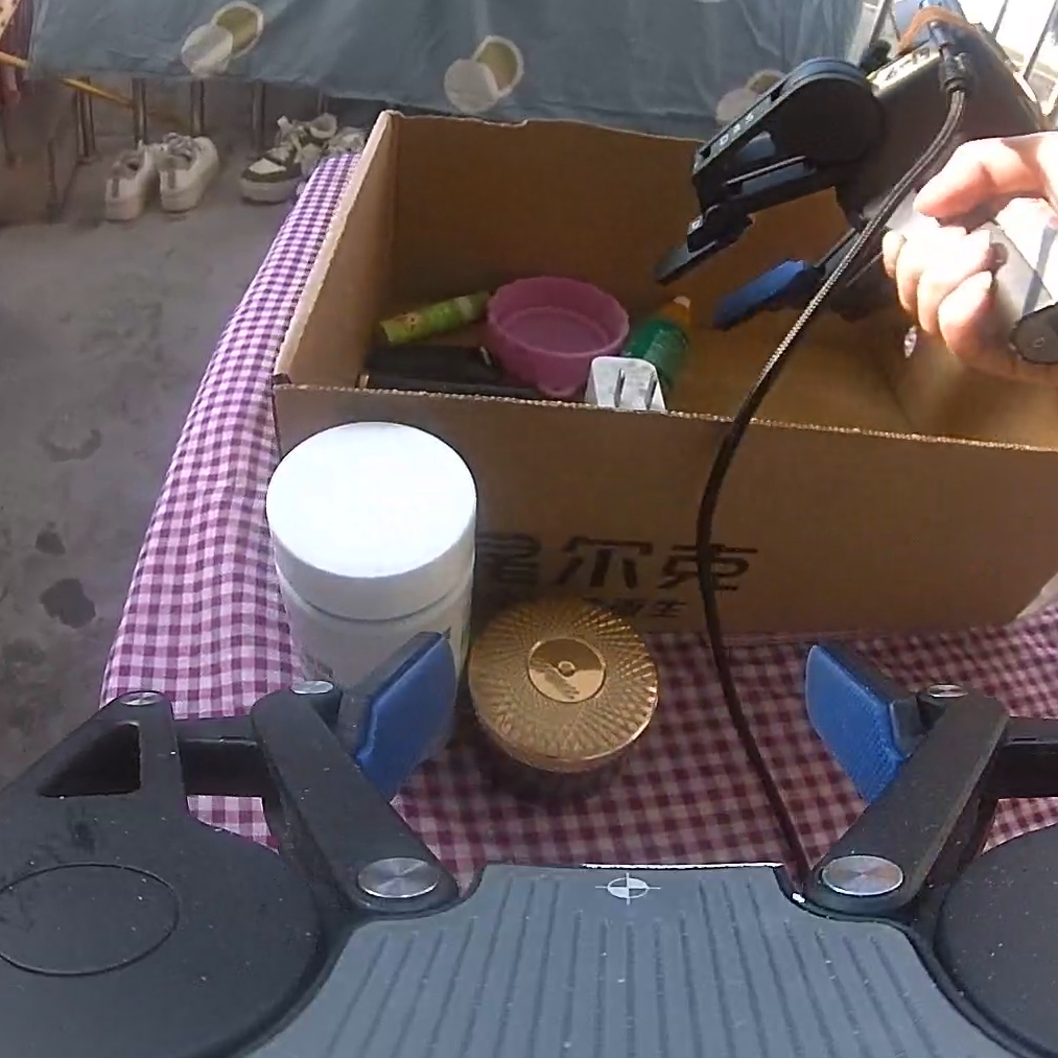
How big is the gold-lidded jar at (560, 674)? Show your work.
Physical size ≈ 5.9 cm
Edge pixels: (542, 601), (590, 791)
Apparent size = √((590 - 542)² + (791 - 601)²) = 196 px
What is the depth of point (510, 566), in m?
0.242
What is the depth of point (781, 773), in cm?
25.1
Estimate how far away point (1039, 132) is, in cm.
22.8
